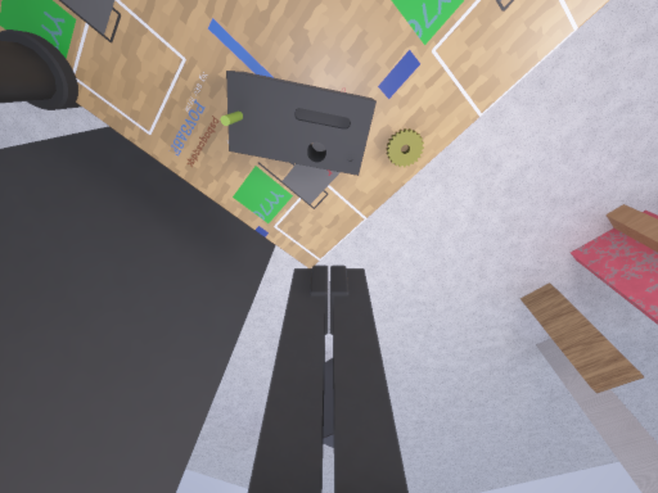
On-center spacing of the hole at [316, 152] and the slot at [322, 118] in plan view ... 41 millimetres
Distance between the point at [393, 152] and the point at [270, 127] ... 179 millimetres
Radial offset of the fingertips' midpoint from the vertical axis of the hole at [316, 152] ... 29 millimetres
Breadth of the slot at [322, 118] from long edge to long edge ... 14 millimetres
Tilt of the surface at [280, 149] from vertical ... 90°
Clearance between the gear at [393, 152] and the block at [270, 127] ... 37 millimetres
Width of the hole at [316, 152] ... 26 millimetres
